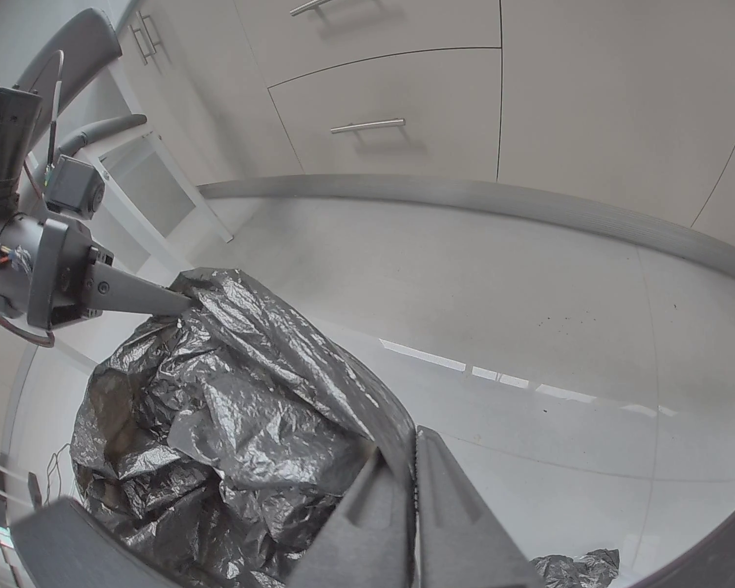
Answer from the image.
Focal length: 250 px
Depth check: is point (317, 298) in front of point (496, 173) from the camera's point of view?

Nope.

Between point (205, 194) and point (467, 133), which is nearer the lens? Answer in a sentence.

Point (467, 133) is the nearer one.

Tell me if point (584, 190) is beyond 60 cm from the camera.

Nope.

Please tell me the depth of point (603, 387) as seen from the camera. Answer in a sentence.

The depth is 24.9 cm.

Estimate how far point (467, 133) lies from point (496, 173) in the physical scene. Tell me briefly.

Somewhere around 8.7 cm.

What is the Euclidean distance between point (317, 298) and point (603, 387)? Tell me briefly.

Just about 51.0 cm.

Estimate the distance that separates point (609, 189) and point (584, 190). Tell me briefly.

Best guess: 4.3 cm.

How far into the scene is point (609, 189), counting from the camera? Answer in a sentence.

I'd estimate 27.7 cm.

